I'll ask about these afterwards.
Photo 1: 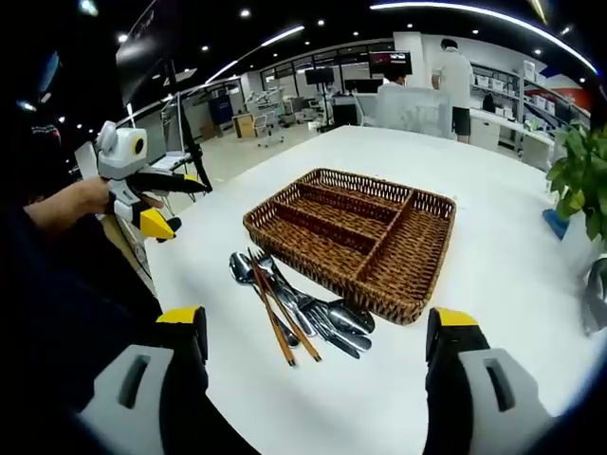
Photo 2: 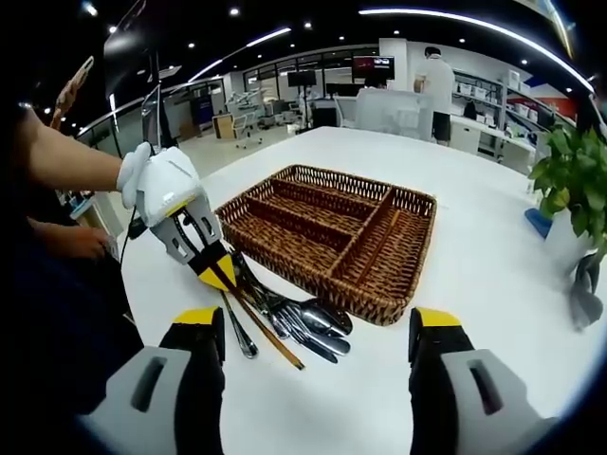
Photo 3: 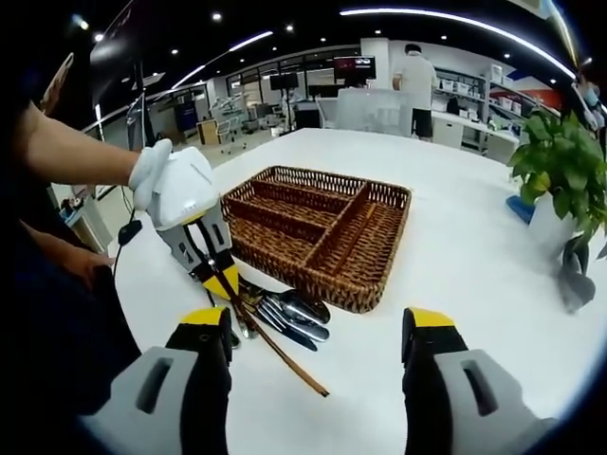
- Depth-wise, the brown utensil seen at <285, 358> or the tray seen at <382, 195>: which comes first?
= brown utensil
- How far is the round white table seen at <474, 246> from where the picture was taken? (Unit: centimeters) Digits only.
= 29.9
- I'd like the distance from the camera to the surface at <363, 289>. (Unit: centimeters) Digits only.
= 20.2
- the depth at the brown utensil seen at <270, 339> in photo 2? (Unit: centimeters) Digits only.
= 20.7
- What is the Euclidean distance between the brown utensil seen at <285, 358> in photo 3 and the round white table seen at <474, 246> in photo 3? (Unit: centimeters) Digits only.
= 38.0
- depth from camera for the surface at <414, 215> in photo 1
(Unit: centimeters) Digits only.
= 37.4
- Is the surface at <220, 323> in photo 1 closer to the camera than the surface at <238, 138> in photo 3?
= yes
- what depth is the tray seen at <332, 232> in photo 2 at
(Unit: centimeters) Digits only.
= 29.9
